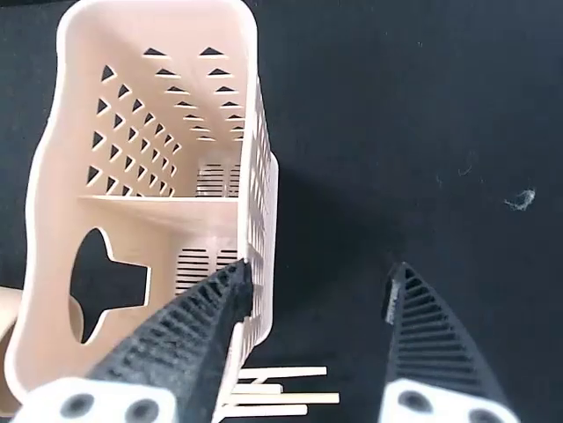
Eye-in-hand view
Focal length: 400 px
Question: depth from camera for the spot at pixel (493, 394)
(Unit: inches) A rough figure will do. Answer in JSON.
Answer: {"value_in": 3}

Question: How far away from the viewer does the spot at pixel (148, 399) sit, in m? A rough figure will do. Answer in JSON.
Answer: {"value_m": 0.07}

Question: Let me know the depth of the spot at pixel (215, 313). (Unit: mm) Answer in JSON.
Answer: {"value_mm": 98}

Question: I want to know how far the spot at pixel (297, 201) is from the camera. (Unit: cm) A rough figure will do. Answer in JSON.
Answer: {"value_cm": 29}

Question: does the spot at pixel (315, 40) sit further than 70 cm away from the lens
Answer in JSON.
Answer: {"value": false}

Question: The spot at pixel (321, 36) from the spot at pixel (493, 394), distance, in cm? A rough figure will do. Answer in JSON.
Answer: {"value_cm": 28}

